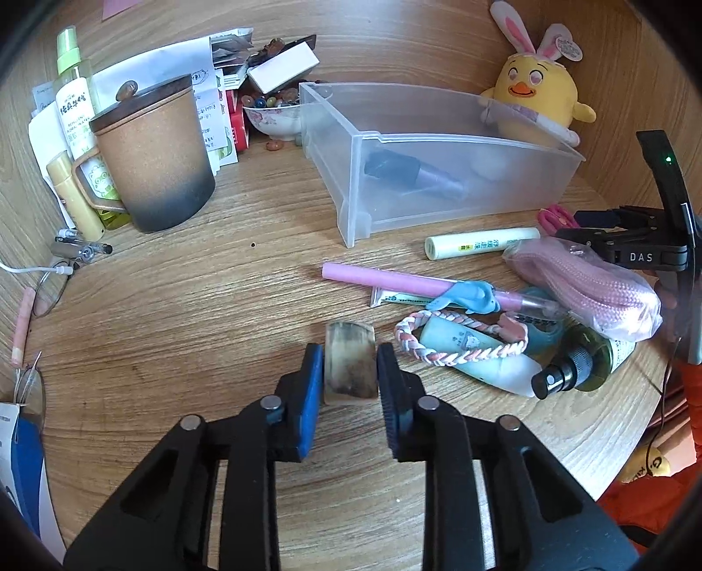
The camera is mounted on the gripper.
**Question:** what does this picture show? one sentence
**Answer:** A robot-style gripper at a small block on a cluttered wooden table with a mug, a plastic bin, tubes and a plush toy.

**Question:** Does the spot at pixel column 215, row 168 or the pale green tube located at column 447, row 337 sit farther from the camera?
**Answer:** the spot at pixel column 215, row 168

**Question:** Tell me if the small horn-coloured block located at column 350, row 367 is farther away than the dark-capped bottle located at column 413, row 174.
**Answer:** no

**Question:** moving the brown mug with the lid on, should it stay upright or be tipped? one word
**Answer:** Upright

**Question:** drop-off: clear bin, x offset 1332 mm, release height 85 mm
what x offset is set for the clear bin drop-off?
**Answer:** 1332 mm

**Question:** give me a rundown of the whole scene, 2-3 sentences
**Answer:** A black two-jaw gripper is over a wood-grain table, with a small greyish-brown block between its jaws. Tubes, a purple pen, a braided band and a spray bottle are piled on the right, with a clear plastic bin and a yellow plush with bunny ears behind them. A lidded brown mug, a green-capped bottle and some papers are on the left.

